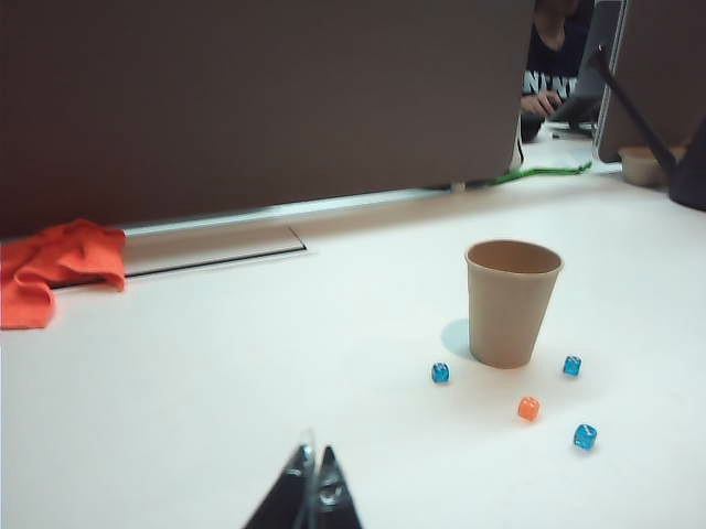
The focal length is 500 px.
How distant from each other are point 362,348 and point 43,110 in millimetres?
456

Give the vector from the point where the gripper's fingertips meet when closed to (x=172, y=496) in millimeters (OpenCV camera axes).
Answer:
(-106, 103, 211)

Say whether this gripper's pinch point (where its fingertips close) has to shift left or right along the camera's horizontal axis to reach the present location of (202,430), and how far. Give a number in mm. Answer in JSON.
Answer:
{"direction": "left", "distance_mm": 104}

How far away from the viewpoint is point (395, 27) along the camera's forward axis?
68.6 cm

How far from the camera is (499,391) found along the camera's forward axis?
1.294 ft

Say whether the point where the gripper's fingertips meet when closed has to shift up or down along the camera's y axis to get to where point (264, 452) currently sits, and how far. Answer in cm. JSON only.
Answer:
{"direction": "down", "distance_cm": 8.8}

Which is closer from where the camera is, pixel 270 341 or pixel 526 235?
pixel 270 341

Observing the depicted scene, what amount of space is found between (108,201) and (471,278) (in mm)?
481

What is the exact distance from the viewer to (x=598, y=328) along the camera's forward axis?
477 mm

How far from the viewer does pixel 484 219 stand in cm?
74.4

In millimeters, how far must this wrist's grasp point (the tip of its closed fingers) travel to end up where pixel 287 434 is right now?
273

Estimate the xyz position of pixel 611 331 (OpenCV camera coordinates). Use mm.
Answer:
(234, 62, 473)

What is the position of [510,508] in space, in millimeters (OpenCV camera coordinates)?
(88, 144, 299)

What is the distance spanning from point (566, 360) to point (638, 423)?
2.74 inches

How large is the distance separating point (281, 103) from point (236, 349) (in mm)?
368

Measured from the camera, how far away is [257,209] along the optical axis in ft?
2.538

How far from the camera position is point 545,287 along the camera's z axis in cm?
38.3

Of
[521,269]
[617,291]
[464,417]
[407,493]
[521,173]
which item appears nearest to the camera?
[407,493]

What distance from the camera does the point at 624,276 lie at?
579 millimetres

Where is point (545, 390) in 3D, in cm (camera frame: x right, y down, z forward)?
(14.4, 9.8, 39.6)

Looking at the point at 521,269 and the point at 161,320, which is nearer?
the point at 521,269

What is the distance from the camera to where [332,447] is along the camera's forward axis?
34.1 centimetres

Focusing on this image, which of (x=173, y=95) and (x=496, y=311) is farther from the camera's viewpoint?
(x=173, y=95)

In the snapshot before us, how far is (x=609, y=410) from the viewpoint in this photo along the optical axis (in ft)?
1.233

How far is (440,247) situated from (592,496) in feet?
1.264

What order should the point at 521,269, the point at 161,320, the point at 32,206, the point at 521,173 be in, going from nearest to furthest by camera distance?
the point at 521,269 < the point at 161,320 < the point at 32,206 < the point at 521,173

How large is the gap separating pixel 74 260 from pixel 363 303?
32.5 cm
